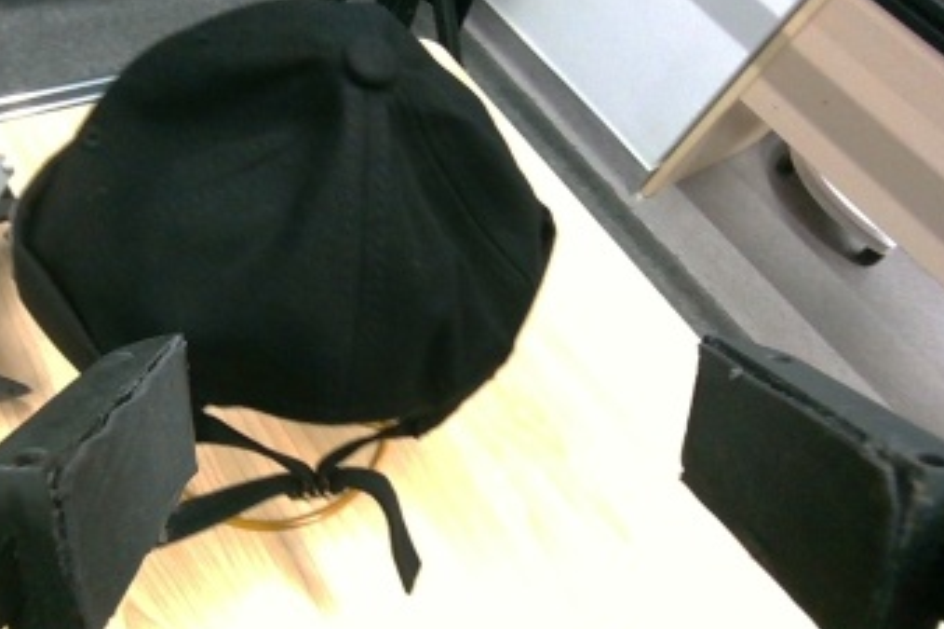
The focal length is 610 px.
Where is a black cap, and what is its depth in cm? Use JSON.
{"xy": [283, 211], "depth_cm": 17.6}
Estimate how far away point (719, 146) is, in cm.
157.0
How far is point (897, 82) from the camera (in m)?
1.078
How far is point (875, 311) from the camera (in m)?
1.556
